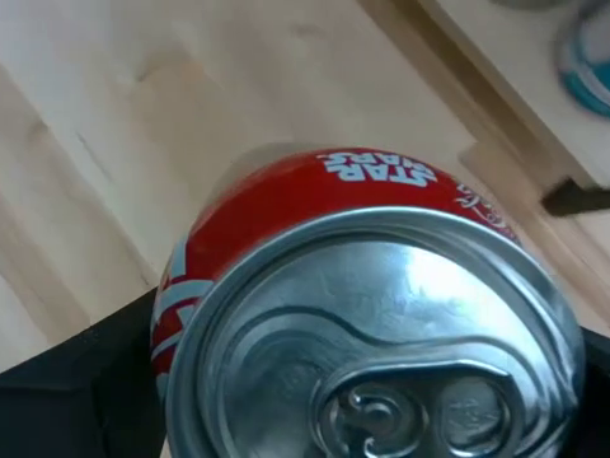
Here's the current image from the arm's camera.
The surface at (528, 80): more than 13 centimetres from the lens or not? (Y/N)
Y

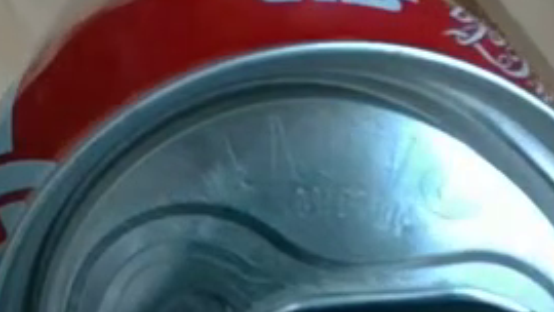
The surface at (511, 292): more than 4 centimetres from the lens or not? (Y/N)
Y

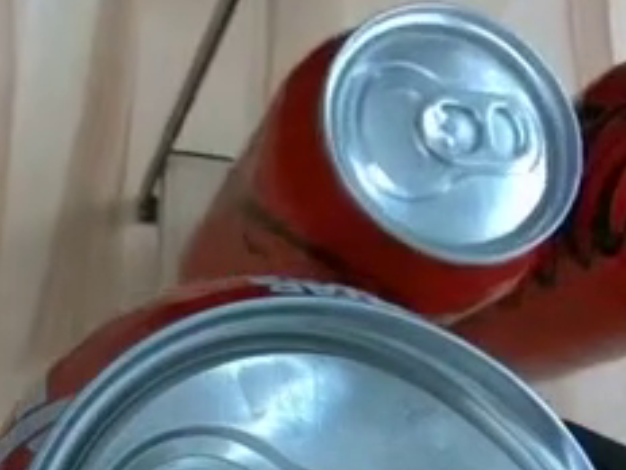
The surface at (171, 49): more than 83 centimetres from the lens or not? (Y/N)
N

